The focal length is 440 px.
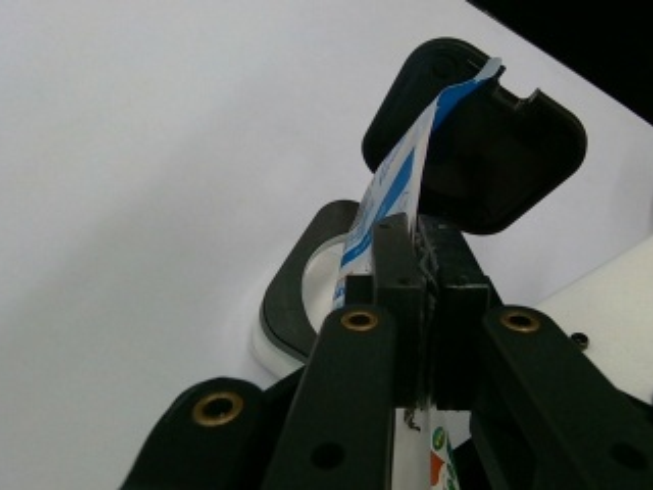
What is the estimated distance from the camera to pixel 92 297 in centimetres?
24.3

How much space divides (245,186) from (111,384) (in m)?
0.133

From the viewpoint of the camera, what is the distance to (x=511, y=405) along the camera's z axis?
0.062 meters

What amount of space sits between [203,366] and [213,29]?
0.784ft

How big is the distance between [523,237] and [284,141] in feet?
0.620

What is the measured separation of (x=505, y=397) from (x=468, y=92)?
120 mm

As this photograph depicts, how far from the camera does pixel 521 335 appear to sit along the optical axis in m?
0.069

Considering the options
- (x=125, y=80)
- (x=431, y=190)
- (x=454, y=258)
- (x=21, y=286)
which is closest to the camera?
(x=454, y=258)

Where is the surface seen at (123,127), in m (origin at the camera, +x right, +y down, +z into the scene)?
(-0.124, -0.072, 0.285)

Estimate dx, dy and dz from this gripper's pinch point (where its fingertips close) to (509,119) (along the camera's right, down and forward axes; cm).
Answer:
(4.6, -4.8, 4.5)

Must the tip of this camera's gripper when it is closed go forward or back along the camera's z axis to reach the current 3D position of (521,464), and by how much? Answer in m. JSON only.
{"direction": "back", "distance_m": 0.044}

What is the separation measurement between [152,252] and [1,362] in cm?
8.4

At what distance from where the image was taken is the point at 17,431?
0.703ft

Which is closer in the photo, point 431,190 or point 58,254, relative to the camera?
point 431,190

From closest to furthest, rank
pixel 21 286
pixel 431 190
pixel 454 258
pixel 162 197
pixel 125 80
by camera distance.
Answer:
pixel 454 258
pixel 431 190
pixel 21 286
pixel 162 197
pixel 125 80

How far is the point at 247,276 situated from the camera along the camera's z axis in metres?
0.265

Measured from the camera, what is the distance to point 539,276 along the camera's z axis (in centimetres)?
31.2

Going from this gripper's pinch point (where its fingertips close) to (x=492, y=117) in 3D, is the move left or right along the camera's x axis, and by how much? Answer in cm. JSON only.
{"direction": "right", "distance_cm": 4.1}

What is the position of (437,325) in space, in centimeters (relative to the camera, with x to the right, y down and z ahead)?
(2.1, 1.5, 8.2)

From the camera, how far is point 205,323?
0.821 feet

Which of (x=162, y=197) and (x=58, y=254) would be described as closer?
(x=58, y=254)

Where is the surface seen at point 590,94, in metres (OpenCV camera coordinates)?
(0.256, -0.146, 0.406)

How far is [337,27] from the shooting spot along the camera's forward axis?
36.0 cm

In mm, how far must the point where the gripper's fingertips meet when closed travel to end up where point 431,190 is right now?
87

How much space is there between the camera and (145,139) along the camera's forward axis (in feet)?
0.934

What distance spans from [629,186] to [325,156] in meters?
0.278
